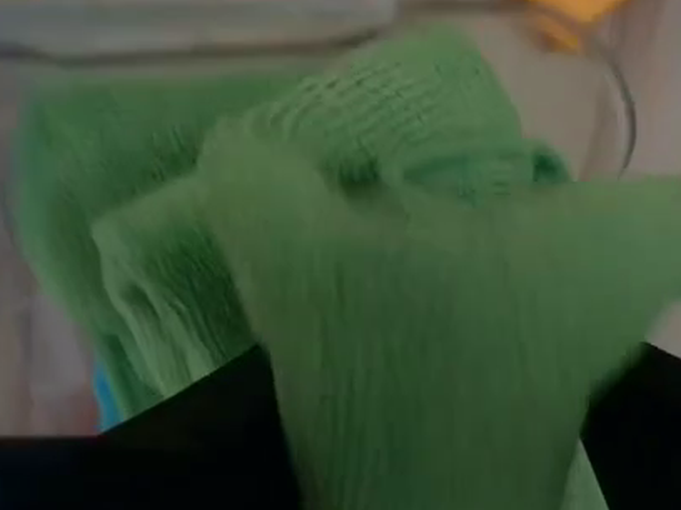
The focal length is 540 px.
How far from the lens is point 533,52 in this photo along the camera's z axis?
0.649 feet

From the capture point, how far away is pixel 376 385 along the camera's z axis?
0.077 metres

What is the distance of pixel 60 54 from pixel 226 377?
132 millimetres

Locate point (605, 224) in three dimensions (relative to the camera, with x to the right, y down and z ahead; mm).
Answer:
(44, -5, 85)

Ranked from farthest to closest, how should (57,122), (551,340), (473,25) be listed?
(473,25) > (57,122) > (551,340)

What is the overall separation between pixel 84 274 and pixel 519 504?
136 mm

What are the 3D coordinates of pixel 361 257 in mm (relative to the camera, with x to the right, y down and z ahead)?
(3, 0, 81)

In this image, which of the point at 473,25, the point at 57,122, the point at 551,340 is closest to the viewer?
the point at 551,340

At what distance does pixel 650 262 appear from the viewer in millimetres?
86

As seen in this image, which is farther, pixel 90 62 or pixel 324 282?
pixel 90 62

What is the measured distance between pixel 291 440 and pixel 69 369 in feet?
0.457

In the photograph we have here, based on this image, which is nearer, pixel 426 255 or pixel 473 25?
pixel 426 255

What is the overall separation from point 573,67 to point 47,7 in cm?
17.9

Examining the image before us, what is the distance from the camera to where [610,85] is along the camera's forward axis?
8.26 inches

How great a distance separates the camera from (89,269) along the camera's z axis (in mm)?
165

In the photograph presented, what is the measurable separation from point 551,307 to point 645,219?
2.6 centimetres

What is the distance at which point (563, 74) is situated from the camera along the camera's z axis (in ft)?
0.667

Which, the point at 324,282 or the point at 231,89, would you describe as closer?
the point at 324,282

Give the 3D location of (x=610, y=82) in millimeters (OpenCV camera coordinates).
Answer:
(111, -71, 209)

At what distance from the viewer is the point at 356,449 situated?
78 millimetres

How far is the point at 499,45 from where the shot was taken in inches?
7.64

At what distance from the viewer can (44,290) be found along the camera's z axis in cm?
18.1
